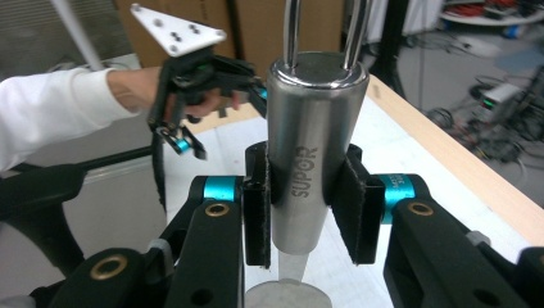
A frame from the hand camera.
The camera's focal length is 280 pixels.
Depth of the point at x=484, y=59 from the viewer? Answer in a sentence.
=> Looking through the camera, the point at x=484, y=59 is about 2.10 m away.
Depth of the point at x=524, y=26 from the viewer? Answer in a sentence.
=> Looking through the camera, the point at x=524, y=26 is about 2.28 m away.
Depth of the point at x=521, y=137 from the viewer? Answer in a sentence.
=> Looking through the camera, the point at x=521, y=137 is about 1.46 m away.
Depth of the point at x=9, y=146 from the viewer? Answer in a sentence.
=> Looking through the camera, the point at x=9, y=146 is about 0.39 m away.
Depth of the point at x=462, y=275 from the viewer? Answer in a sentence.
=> Looking through the camera, the point at x=462, y=275 is about 0.05 m away.
